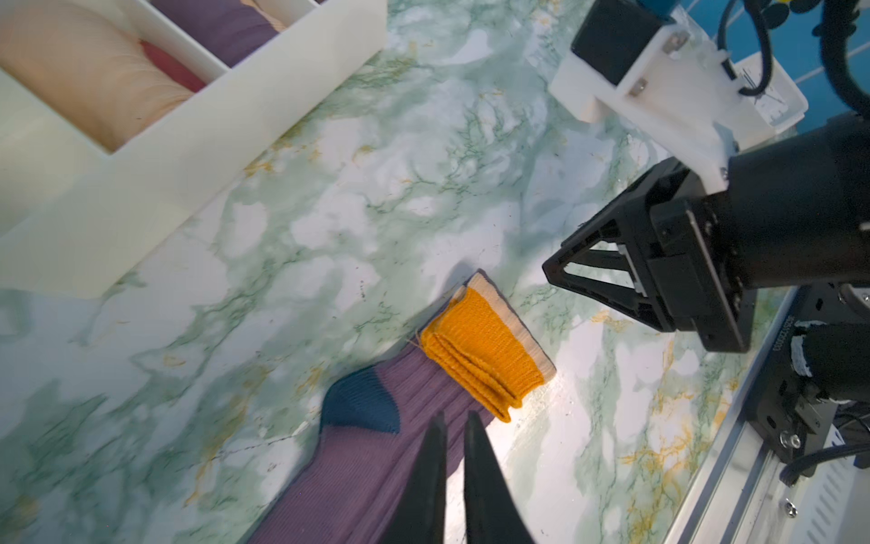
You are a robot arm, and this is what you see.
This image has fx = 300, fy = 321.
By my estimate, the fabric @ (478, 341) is 214 mm from the camera.
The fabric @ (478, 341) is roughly 79 mm across.
